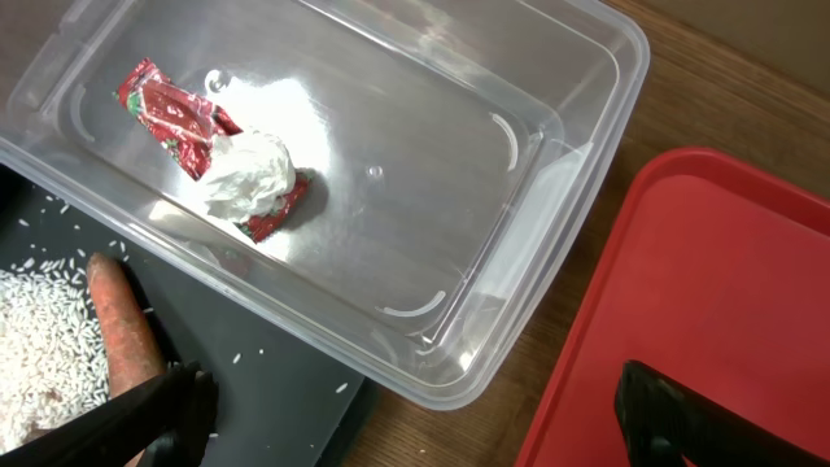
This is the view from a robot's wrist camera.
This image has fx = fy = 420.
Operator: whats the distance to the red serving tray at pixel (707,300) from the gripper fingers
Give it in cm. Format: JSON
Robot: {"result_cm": 25.7}
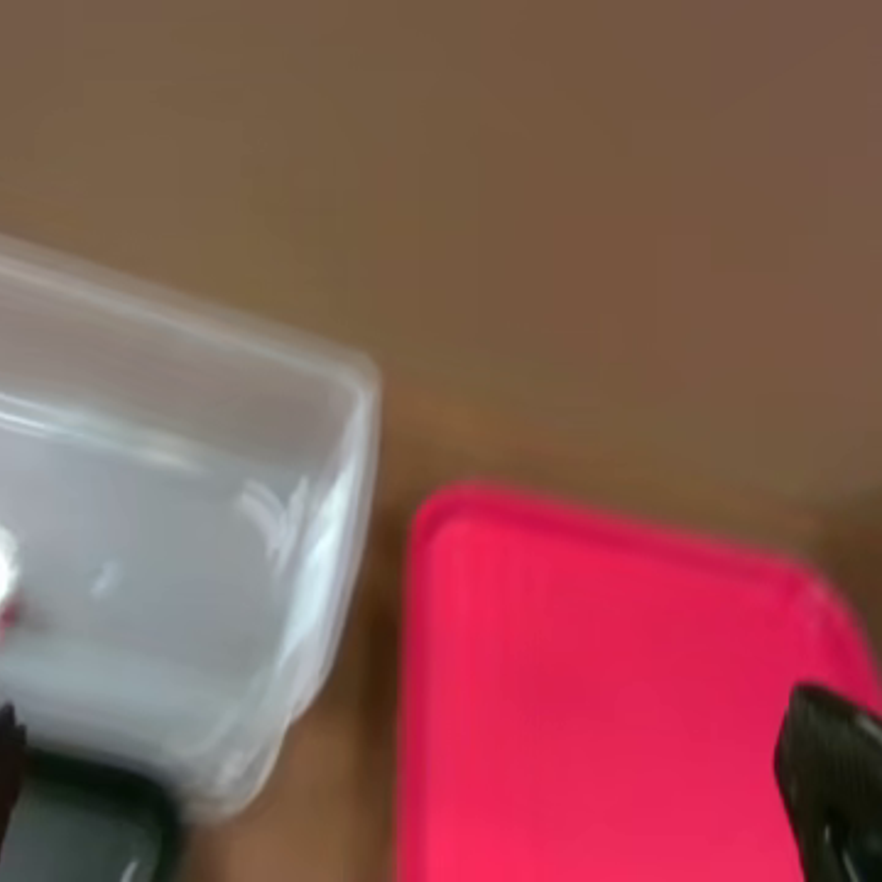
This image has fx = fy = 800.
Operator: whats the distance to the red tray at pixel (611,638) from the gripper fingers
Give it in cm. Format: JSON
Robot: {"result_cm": 39.2}
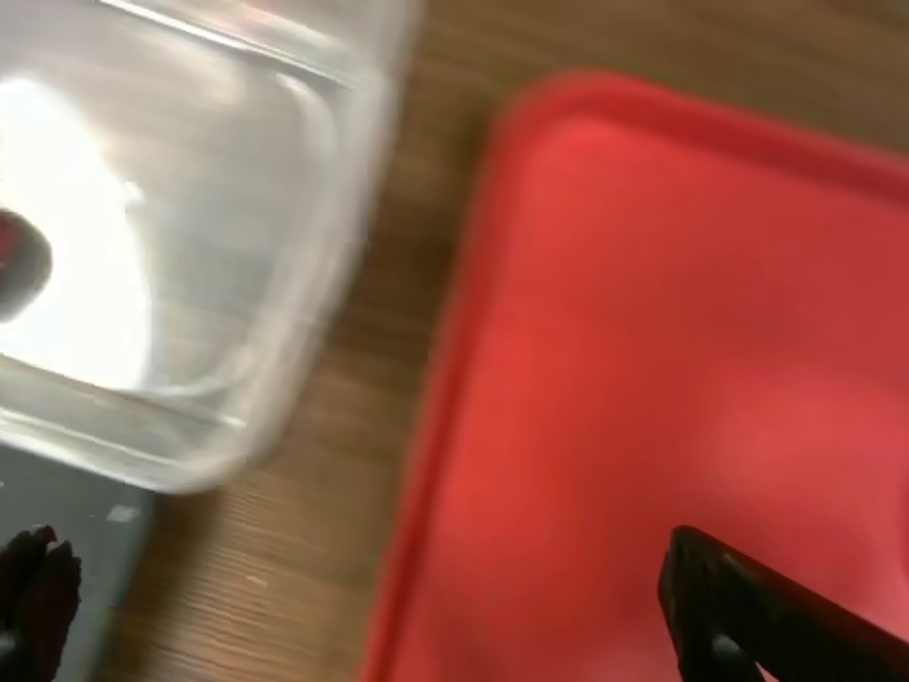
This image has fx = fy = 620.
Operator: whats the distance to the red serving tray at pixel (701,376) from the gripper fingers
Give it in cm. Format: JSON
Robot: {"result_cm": 23.2}
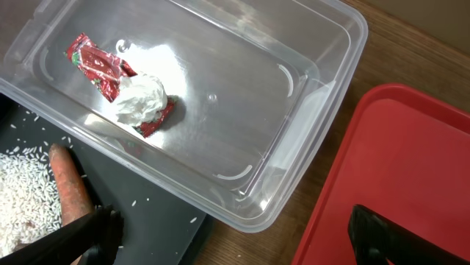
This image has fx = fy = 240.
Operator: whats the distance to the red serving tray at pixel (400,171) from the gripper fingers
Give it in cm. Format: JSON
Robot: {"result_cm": 25.7}
